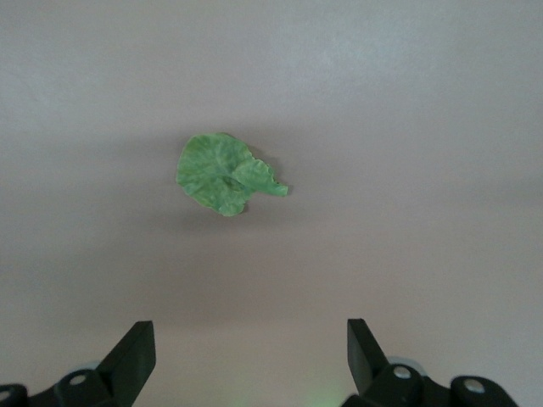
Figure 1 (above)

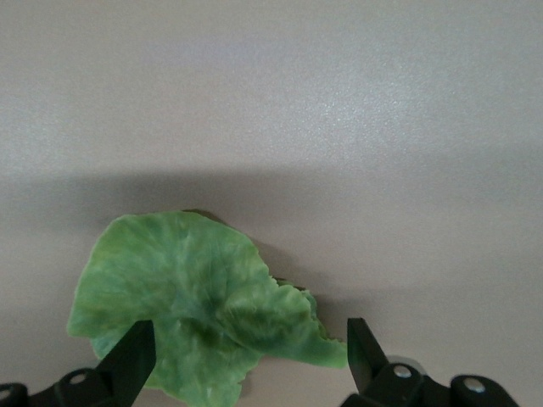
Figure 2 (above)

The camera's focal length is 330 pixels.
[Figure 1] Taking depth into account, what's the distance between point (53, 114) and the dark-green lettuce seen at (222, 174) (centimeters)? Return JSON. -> {"result_cm": 23.4}
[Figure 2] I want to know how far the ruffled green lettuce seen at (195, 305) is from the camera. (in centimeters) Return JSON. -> {"result_cm": 17.7}
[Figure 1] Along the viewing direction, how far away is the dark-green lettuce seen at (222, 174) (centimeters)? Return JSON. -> {"result_cm": 43.8}
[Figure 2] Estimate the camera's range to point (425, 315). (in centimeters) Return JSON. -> {"result_cm": 18.1}
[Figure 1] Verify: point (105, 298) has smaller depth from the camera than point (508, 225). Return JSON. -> {"result": false}
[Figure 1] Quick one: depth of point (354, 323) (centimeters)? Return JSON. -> {"result_cm": 14.0}
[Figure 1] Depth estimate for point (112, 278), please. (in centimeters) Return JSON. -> {"result_cm": 50.7}
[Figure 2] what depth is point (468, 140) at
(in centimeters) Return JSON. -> {"result_cm": 16.5}
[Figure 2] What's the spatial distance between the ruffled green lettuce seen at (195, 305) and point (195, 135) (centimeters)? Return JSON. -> {"result_cm": 9.1}
